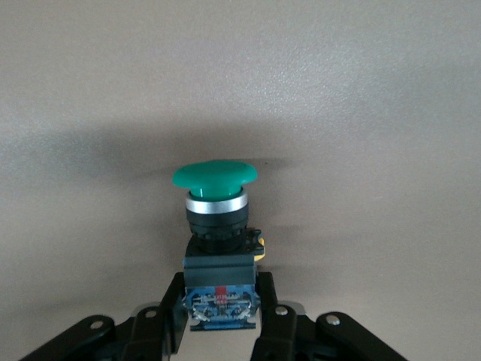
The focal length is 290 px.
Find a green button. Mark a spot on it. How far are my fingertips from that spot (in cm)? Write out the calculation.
Where the fingertips would meet: at (223, 287), depth ≈ 16.4 cm
Green button: at (211, 180), depth ≈ 13.1 cm
Ahead = object depth - fingertip depth = 13.1 - 16.4 = -3.3 cm
Right of the fingertips ≈ -0.3 cm
Down from the fingertips ≈ -6.0 cm
Total distance = sqrt(ahead^2 + right^2 + down^2) = sqrt((-3.3)^2 + (-0.3)^2 + (-6.0)^2) = 6.9 cm
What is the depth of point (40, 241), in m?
0.16
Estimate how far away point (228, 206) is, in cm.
13.3
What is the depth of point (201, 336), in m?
0.17
